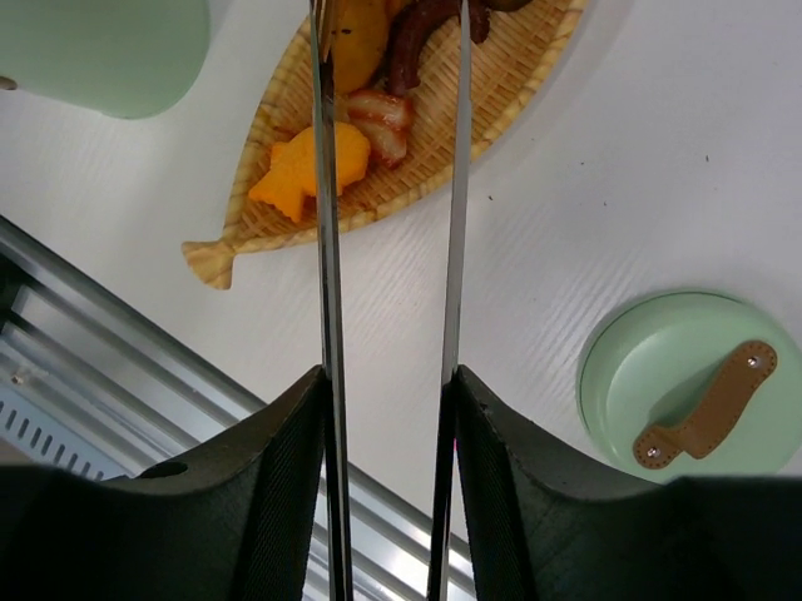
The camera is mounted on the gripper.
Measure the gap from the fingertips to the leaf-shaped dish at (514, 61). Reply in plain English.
16.9cm away.
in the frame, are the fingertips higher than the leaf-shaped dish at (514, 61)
No.
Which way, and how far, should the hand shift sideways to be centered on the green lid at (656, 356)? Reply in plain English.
13.0cm right, more or less.
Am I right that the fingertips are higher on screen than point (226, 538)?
Yes.
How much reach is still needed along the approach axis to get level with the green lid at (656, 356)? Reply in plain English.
5.5cm in the pointing direction.
